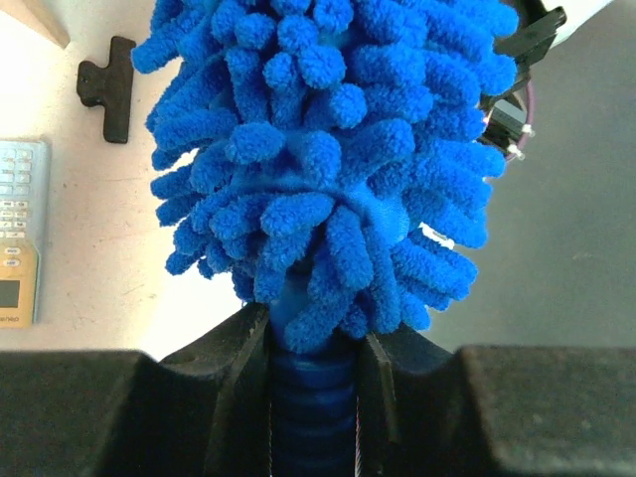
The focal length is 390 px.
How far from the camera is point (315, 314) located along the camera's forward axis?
0.092 m

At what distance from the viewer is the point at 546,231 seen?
42.0cm

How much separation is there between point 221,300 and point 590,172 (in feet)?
1.393

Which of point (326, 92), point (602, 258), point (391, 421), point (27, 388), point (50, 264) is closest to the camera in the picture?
point (27, 388)

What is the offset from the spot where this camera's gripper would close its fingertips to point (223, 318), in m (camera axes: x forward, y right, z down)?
(0.213, -0.087, 0.057)

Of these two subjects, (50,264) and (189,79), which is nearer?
(189,79)

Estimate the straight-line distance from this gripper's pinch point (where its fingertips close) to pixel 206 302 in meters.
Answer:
0.239

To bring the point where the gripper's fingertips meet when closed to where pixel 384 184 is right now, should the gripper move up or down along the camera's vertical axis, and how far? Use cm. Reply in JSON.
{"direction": "up", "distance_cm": 3.0}

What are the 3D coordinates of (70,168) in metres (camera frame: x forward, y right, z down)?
(0.354, -0.227, -0.064)

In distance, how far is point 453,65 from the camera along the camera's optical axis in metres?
0.086

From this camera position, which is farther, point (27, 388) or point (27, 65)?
point (27, 65)

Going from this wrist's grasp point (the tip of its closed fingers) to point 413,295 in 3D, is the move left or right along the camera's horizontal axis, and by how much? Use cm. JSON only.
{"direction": "right", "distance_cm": 2.7}

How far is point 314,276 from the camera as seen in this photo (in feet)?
0.299

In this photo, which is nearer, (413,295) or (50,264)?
(413,295)

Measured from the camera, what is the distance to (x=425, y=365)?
7.0 centimetres

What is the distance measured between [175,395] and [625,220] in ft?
1.755

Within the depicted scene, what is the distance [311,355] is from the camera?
0.316ft

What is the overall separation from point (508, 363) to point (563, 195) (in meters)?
0.473

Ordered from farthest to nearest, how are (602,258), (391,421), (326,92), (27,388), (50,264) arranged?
(602,258)
(50,264)
(326,92)
(391,421)
(27,388)

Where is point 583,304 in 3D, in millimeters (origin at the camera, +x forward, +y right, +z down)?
(418, 287, 72)

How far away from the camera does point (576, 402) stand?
3.1 centimetres

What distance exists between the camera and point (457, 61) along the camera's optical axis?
8.9 cm

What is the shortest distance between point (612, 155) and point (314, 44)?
1.624ft

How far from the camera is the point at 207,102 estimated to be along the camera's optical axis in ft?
0.319

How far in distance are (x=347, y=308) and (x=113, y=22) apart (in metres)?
0.412

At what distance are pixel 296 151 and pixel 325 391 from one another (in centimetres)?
5.8

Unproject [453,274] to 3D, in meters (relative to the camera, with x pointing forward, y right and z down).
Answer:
(0.097, 0.034, 0.009)
